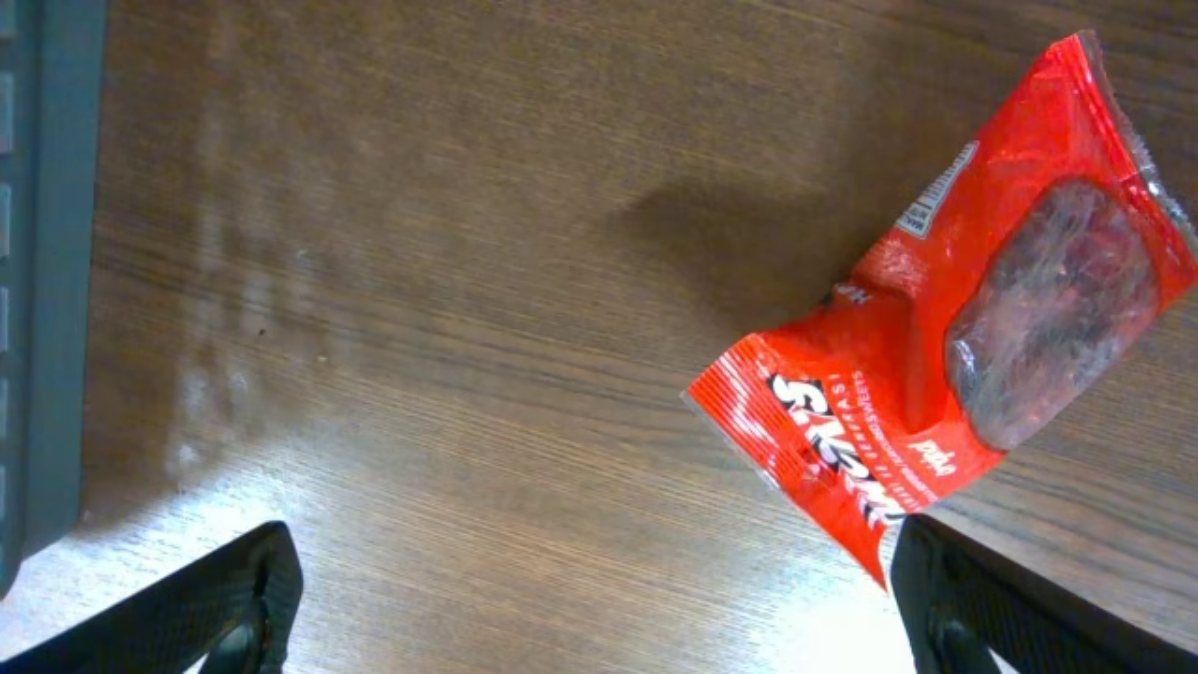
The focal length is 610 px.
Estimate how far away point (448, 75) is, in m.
0.228
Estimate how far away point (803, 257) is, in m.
0.228
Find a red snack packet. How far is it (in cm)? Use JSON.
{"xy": [880, 399], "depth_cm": 18.1}
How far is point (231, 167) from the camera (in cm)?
24.6
